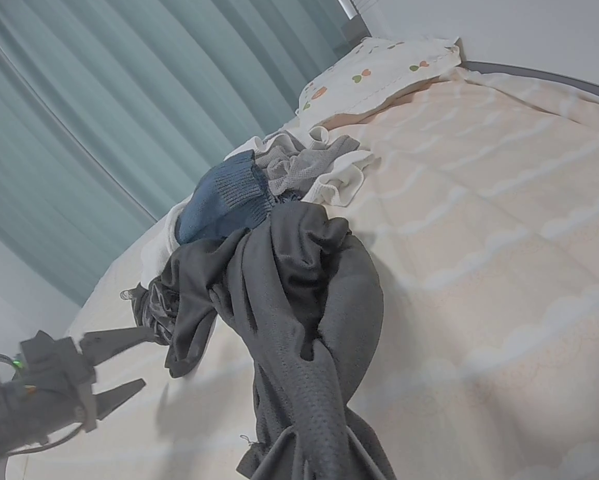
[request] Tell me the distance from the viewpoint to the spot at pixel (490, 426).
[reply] 0.099 m
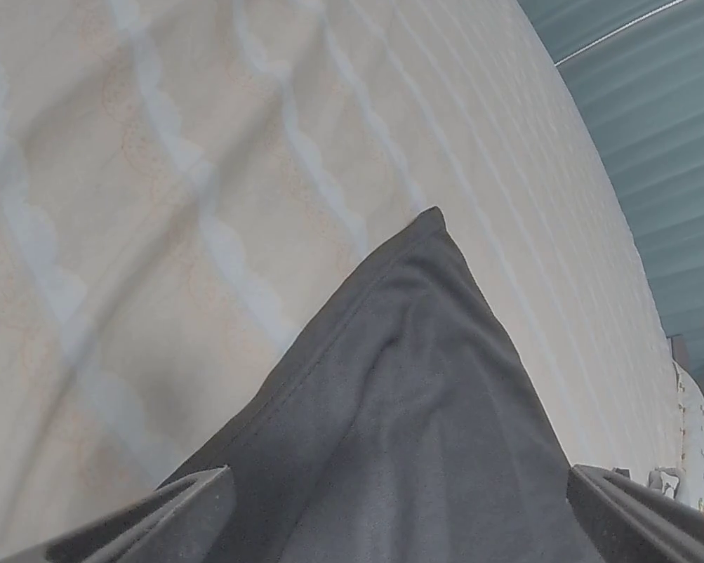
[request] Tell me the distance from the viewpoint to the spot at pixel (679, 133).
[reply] 0.974 m
